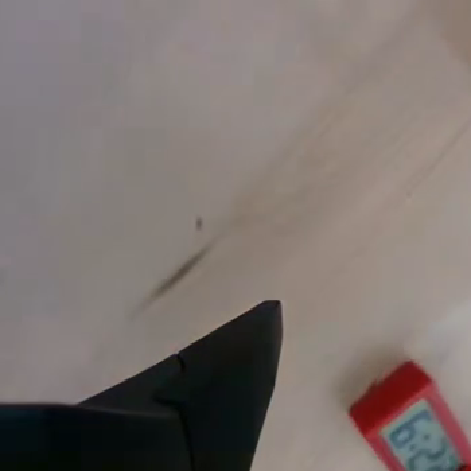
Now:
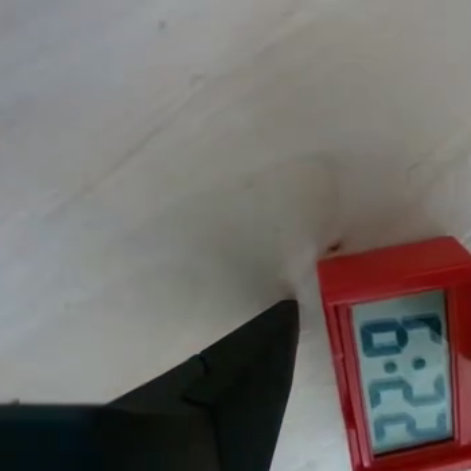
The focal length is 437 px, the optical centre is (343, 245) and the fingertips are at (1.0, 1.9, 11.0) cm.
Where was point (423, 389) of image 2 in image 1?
[435, 448]
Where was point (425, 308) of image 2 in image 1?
[418, 409]
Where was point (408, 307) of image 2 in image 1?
[409, 413]
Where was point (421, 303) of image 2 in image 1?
[415, 408]
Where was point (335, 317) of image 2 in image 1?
[374, 441]
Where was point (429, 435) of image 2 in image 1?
[451, 470]
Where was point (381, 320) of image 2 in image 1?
[398, 427]
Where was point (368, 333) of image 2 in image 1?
[393, 437]
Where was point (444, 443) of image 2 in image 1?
[461, 470]
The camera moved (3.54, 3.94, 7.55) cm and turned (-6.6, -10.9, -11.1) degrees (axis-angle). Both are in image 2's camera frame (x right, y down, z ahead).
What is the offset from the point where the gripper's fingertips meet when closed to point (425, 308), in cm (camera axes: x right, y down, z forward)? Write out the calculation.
Same point in image 1: (418, 409)
Lens distortion: small
Without the rotation = (418, 409) rotated by (6.6, 10.9, 11.1) degrees = (473, 379)
Shift in y = 379 − 308 = 71 px
Pixels from centre = 379 − 245 = 134 px
Depth = (focal length × move down − pixels from centre × move ahead) / shift = (437 × 3.94 − 134 × 7.55) / 71 = (1721.78 − 1011.7) / 71 = 710.08 / 71 = 10.0 cm
Right of the camera = (x − centre x) × depth / focal length = (425 − 343) × 10.0 / 437 = 1.9 cm
Down from the camera = (y − centre y) × depth / focal length = (308 − 245) × 10.0 / 437 = 1.4 cm
From the fingertips = (right, down, depth) − fingertips = (1.9, 1.4, 10.0) − (1.0, 1.9, 11.0) = (0.9, -0.5, -1.0) cm
Would the fingertips close on that exact spot? yes
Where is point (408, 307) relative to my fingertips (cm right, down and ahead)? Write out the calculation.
Same point in image 1: (409, 413)
Lens distortion: small
Without the rotation = (409, 413) rotated by (6.6, 10.9, 11.1) degrees = (463, 381)
Shift in y = 381 − 307 = 74 px
Pixels from centre = 381 − 245 = 136 px
Depth = (focal length × move down − pixels from centre × move ahead) / shift = (437 × 3.94 − 136 × 7.55) / 74 = (1721.78 − 1026.8) / 74 = 694.98 / 74 = 9.4 cm
Right of the camera = (x − centre x) × depth / focal length = (408 − 343) × 9.4 / 437 = 1.4 cm
Down from the camera = (y − centre y) × depth / focal length = (307 − 245) × 9.4 / 437 = 1.3 cm
From the fingertips = (right, down, depth) − fingertips = (1.4, 1.3, 9.4) − (1.0, 1.9, 11.0) = (0.4, -0.6, -1.6) cm
Would the fingertips close on that exact spot? maybe
